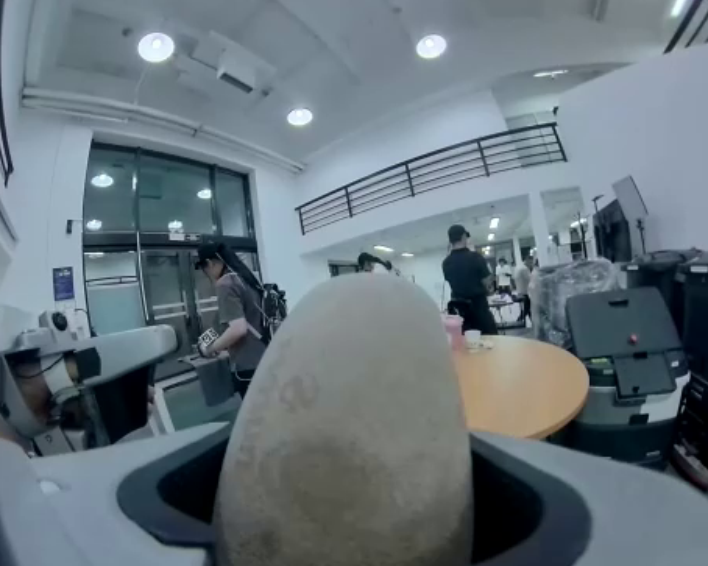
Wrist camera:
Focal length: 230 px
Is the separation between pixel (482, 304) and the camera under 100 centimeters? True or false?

False.

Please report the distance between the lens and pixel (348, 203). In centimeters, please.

In camera coordinates, pixel (348, 203) has a depth of 540.2 centimeters.

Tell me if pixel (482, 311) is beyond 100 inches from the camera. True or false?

False.

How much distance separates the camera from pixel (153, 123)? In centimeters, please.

Seen from the camera, pixel (153, 123) lies at a depth of 299.0 centimeters.

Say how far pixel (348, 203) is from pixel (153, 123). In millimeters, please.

Straight-line distance, pixel (348, 203) to pixel (153, 123): 4253 millimeters.

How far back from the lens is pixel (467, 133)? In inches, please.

From the lens, pixel (467, 133) is about 168.2 inches away.

